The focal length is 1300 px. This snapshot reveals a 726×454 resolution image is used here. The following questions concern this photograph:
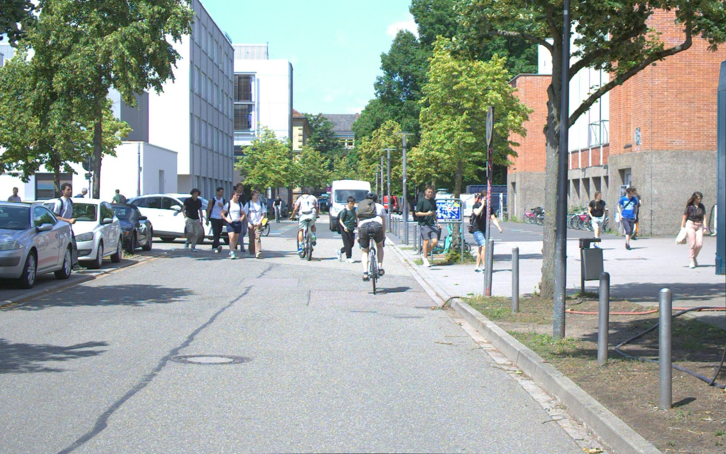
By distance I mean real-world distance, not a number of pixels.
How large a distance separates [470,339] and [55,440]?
23.7ft

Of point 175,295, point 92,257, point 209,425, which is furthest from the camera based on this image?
point 92,257

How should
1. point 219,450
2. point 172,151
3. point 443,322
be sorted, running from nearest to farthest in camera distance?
point 219,450, point 443,322, point 172,151

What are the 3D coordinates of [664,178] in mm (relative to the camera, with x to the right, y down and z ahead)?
(10911, -1581, 46444)

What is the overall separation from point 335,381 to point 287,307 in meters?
8.08

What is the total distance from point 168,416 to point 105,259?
18.0 metres

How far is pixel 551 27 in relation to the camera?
61.6ft

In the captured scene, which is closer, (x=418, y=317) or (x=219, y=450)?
(x=219, y=450)

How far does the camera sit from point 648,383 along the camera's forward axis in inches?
386

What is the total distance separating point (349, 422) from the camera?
29.7 feet

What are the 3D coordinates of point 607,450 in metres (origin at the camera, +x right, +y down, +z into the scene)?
(1.54, 1.41, 8.09)

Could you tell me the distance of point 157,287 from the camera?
2235cm

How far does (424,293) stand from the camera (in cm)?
2240

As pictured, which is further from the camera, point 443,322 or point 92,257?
point 92,257

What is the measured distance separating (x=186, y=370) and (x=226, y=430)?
118 inches

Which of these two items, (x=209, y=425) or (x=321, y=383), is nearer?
(x=209, y=425)

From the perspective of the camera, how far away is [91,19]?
3183cm

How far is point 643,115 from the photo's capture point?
164 ft

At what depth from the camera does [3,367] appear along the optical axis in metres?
11.8

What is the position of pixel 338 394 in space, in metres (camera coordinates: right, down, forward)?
(-0.17, 1.35, 10.28)

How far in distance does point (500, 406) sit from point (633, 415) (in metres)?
1.39

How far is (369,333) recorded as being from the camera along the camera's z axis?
15.1 meters

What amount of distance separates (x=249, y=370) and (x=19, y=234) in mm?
10164
